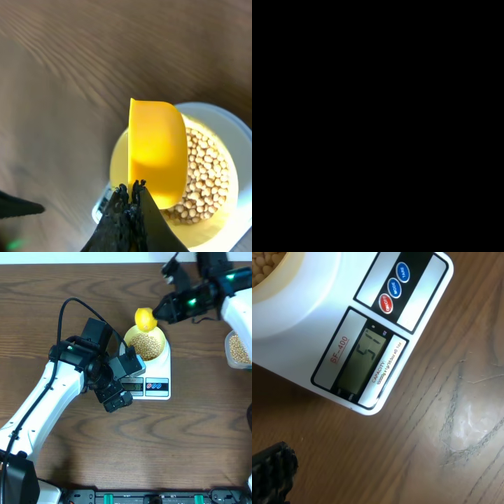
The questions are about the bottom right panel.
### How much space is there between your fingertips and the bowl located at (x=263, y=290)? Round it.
About 12 cm straight-line.

